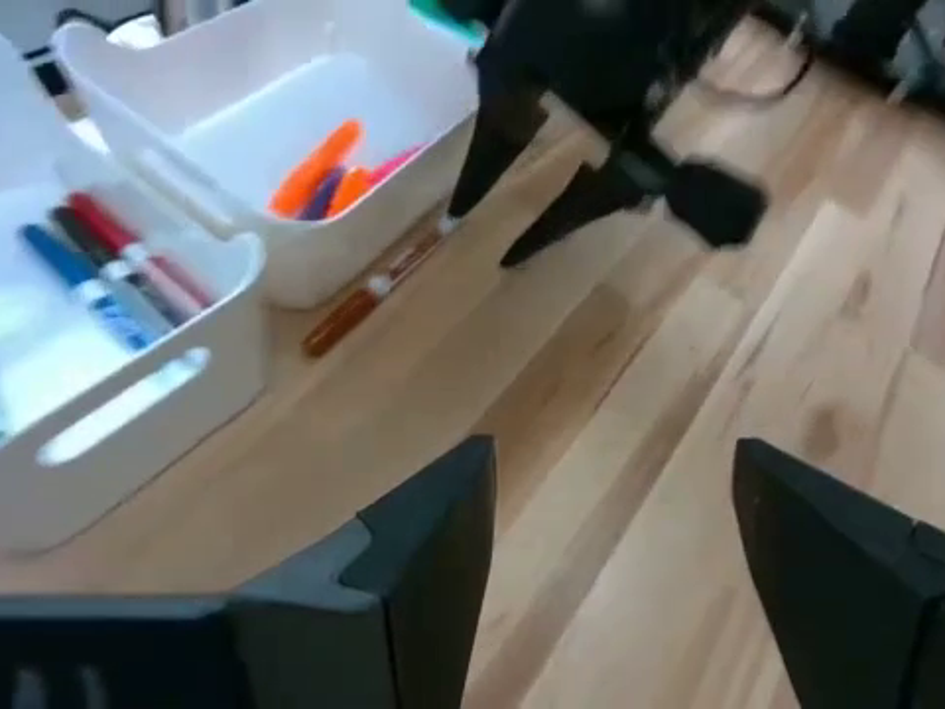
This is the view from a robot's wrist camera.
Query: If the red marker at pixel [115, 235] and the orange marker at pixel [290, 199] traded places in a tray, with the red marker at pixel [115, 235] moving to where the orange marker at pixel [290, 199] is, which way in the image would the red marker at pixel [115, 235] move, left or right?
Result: Right.
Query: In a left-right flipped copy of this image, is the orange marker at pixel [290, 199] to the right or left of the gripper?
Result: Right.
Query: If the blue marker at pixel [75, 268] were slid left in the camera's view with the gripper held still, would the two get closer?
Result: No.
